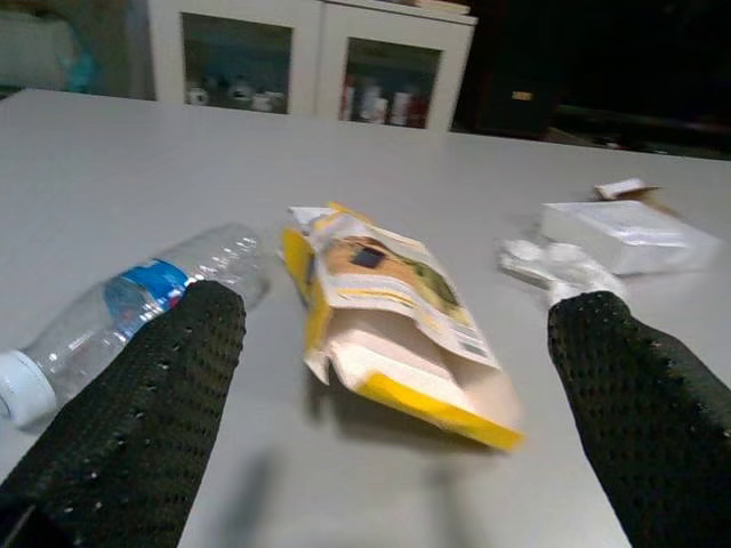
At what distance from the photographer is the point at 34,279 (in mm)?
291

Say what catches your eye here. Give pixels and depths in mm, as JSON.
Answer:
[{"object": "bottle", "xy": [127, 299], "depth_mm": 225}, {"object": "snack bag", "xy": [388, 314], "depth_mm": 223}]

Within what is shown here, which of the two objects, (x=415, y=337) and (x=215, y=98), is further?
(x=215, y=98)

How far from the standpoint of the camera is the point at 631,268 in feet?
1.348

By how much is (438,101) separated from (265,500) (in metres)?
1.083

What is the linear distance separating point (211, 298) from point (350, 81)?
3.647ft

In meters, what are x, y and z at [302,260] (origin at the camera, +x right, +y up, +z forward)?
(-0.040, 0.006, 0.313)

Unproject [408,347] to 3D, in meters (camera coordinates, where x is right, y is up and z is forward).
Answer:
(0.022, -0.037, 0.221)

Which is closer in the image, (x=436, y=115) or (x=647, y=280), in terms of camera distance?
(x=647, y=280)

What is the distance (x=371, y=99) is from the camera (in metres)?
1.142

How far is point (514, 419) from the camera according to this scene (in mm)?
226

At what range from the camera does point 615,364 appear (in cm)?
8.1

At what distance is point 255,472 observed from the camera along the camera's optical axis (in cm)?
20.3

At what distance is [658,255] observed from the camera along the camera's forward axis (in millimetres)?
414

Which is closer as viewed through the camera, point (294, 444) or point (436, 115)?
point (294, 444)

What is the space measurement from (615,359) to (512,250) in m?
0.333

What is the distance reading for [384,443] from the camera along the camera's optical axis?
22.6 cm

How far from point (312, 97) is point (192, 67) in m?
0.263
